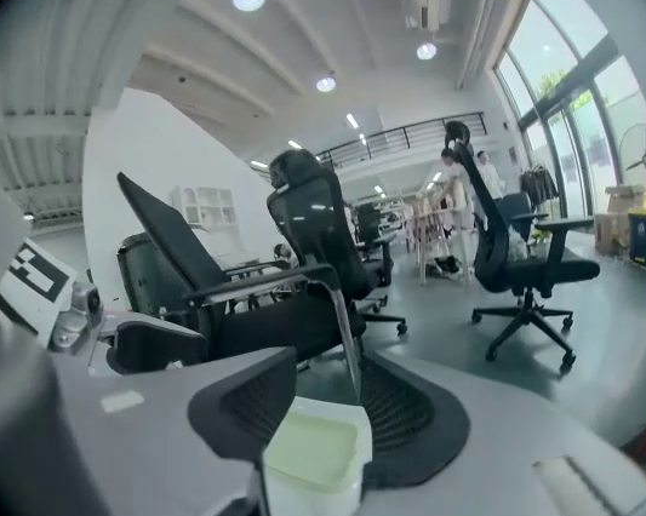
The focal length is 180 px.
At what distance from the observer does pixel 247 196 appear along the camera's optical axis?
11.343ft

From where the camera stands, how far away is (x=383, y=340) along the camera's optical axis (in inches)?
41.29

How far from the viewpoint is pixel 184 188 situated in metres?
2.18

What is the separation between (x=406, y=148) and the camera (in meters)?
4.47

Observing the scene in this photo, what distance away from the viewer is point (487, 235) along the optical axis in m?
0.65

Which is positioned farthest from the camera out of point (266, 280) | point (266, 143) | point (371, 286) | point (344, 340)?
point (266, 143)

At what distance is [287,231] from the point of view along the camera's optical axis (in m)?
0.96

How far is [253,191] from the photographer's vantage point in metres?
3.66

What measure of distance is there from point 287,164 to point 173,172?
96.81 inches

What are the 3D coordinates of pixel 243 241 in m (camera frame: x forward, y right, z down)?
(3.136, -1.440, -0.295)

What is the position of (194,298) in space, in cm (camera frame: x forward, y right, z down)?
(32.3, -26.0, 8.1)

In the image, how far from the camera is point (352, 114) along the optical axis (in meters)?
4.67

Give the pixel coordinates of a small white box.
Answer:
[310,474]

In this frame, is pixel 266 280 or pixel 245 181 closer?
pixel 266 280

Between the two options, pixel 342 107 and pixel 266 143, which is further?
pixel 266 143

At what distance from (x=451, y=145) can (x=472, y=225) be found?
1102 millimetres

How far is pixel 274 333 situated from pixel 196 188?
9.263 ft

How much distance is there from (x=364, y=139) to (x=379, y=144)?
520mm
